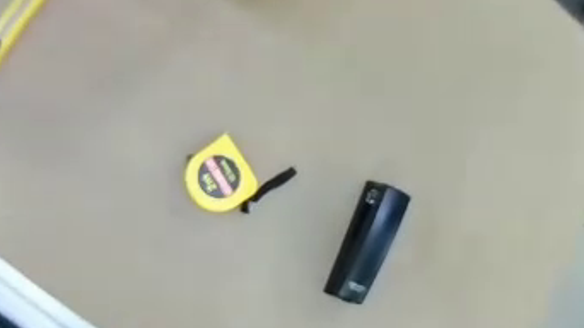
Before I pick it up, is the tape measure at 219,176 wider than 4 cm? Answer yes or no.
Yes.
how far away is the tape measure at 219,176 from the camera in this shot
Looks like 54.9 cm.
